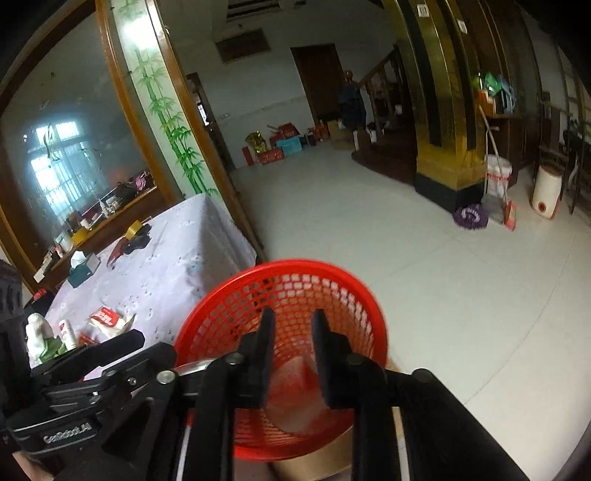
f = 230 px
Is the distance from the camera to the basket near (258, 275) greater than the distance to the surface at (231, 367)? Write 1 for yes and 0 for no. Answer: 1
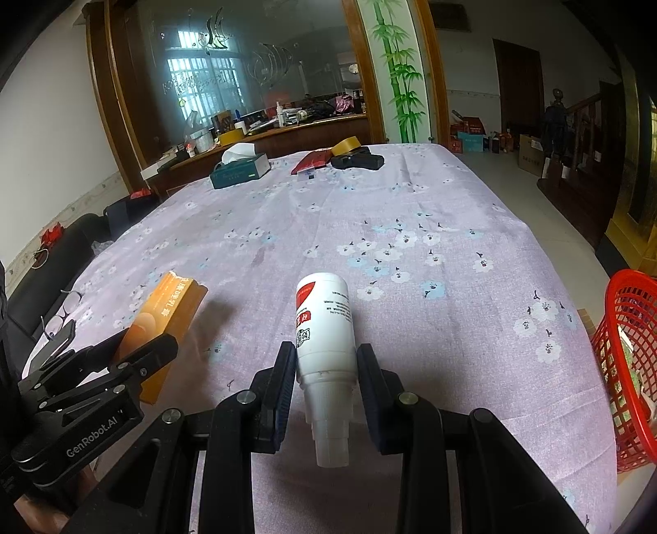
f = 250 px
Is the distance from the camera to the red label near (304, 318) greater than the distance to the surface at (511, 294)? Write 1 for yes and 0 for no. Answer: 0
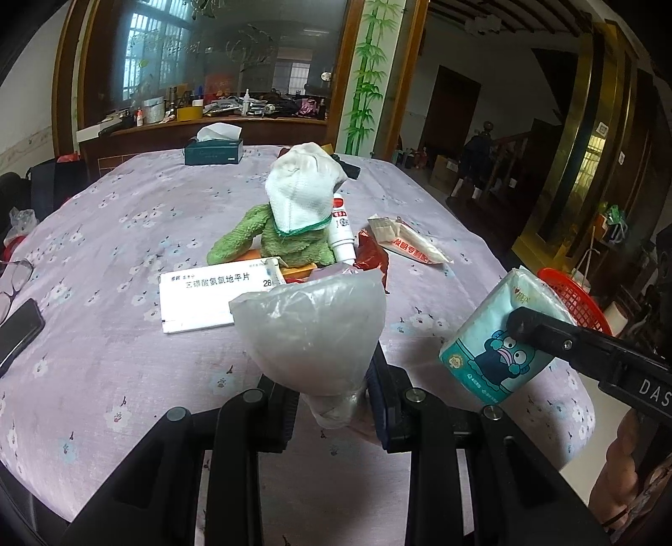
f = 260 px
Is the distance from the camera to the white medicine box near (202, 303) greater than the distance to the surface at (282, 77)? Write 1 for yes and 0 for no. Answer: 0
